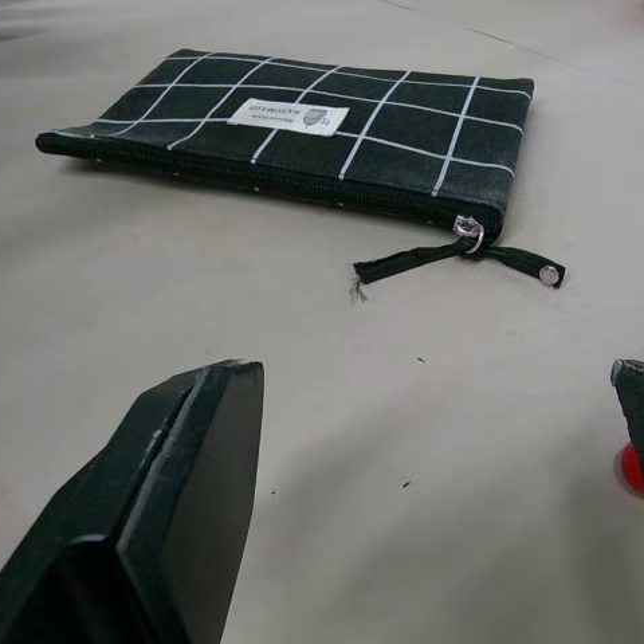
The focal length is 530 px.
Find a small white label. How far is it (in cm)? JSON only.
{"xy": [297, 117], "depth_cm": 23.5}
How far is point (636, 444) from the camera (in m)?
0.095
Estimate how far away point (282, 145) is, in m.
0.220
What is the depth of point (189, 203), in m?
0.228
